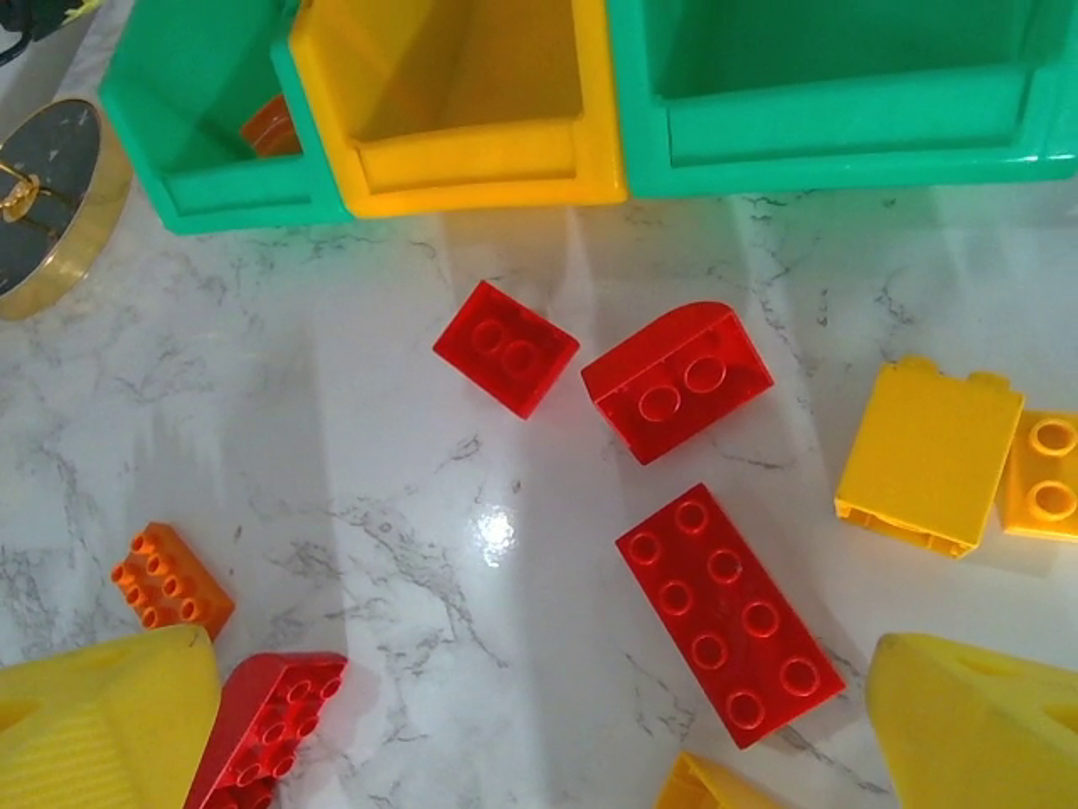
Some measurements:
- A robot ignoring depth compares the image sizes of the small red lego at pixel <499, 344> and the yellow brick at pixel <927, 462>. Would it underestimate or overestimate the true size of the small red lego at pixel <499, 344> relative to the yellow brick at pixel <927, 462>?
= underestimate
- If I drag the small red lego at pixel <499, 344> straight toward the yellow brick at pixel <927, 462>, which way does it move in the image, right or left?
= right
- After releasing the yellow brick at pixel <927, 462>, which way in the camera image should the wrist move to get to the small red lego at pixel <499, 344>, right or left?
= left
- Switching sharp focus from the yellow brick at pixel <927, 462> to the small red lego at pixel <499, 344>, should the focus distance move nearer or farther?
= farther
